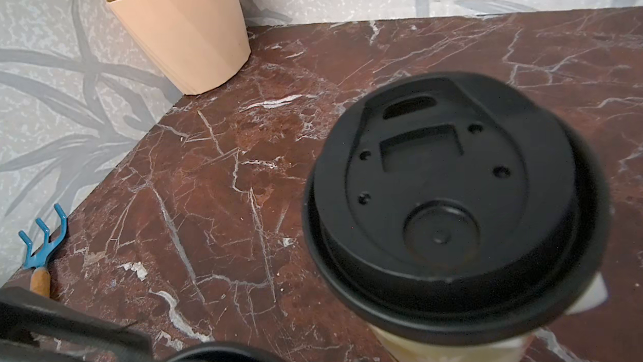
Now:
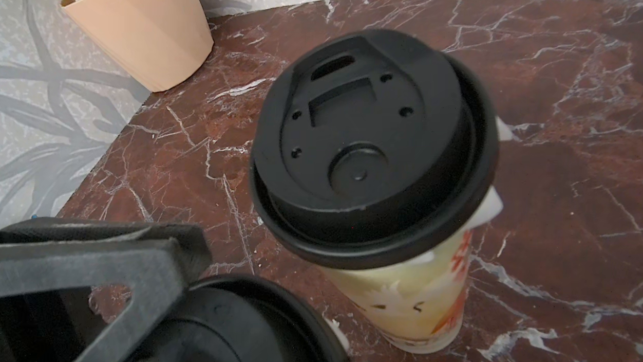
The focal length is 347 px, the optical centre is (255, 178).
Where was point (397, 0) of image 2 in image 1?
[447, 29]
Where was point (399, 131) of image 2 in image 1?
[494, 196]
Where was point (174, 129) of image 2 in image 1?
[203, 135]
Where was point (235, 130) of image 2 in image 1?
[266, 144]
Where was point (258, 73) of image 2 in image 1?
[294, 88]
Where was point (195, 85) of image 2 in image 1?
[229, 92]
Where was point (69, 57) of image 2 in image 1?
[107, 51]
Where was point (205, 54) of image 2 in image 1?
[241, 62]
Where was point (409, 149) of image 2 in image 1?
[506, 218]
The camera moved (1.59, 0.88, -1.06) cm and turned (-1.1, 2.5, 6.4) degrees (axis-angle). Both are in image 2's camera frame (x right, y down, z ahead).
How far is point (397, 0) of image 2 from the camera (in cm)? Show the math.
Same point in image 1: (447, 29)
Lens distortion: small, but non-square pixels can throw off triangulation
Depth ≈ 45.7 cm
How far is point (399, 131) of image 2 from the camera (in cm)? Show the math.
Same point in image 1: (494, 196)
Lens distortion: small
Without the rotation = (494, 196) rotated by (1.1, -2.5, -6.4) degrees = (472, 164)
Shift in x = 472 - 399 = 73 px
Pixels from centre = 472 - 255 = 217 px
Depth = (focal length · move right - pixels from centre · move ahead) / shift = (347 · 1.59 - 217 · (-1.06)) / 73 = (551.73 - (-230.02)) / 73 = 781.75 / 73 = 10.7 cm
